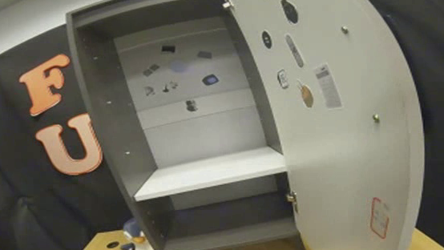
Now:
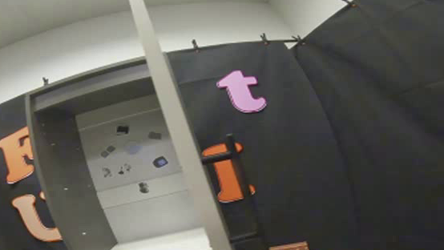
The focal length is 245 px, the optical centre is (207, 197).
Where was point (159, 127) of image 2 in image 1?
[210, 47]
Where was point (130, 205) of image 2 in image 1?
[174, 125]
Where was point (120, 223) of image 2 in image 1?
[162, 145]
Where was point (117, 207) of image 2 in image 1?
[159, 128]
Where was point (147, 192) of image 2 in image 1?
[195, 110]
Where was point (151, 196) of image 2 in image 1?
[199, 115]
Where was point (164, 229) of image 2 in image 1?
[211, 153]
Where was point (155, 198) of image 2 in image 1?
[203, 116]
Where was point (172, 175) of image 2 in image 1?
[224, 93]
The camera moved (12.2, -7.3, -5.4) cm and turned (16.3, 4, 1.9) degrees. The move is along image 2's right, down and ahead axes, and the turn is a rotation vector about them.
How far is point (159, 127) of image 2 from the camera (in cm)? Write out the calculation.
In image 1: (210, 47)
Lens distortion: too large to triangulate
Estimated depth: about 91.0 cm
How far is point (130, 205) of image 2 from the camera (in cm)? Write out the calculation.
In image 1: (174, 125)
Lens distortion: too large to triangulate
Estimated depth: about 92.3 cm
